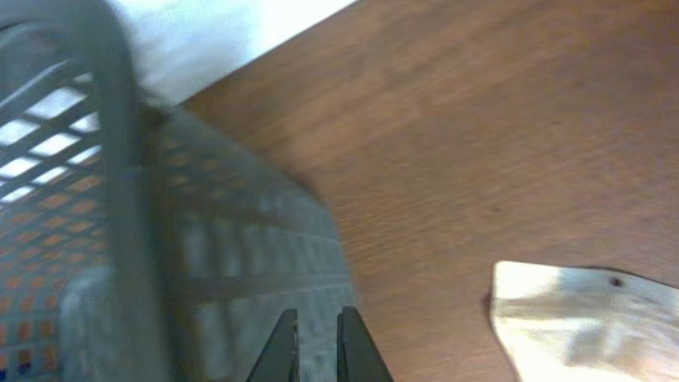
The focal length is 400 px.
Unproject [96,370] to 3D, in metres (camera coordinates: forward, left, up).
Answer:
(0.419, 0.259, -0.190)

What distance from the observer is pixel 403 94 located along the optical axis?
37.5cm

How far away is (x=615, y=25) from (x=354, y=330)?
35.7 cm

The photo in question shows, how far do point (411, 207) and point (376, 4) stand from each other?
0.682 feet

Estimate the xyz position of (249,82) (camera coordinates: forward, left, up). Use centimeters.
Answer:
(44.4, 10.1, 12.2)

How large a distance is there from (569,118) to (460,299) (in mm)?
168

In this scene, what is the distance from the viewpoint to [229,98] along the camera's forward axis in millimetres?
451

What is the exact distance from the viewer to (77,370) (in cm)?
42.1

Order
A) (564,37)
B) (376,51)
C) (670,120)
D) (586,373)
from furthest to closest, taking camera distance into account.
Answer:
(376,51), (564,37), (670,120), (586,373)

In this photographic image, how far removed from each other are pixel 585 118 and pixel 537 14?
99 millimetres

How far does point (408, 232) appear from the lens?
356mm

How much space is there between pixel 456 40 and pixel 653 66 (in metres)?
0.149

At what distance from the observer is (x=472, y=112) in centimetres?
34.9

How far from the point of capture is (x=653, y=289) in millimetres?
282

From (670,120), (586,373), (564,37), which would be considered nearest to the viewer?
(586,373)

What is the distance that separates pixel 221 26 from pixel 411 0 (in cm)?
18.7

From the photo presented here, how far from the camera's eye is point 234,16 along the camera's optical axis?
0.376 metres

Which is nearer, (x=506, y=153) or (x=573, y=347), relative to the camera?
(x=573, y=347)

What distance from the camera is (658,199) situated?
0.293m

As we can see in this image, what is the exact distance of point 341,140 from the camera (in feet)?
1.286

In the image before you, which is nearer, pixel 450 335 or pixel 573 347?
pixel 573 347

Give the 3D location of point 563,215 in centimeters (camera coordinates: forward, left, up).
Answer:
(31.4, -17.1, -1.8)

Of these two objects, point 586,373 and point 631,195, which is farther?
point 631,195
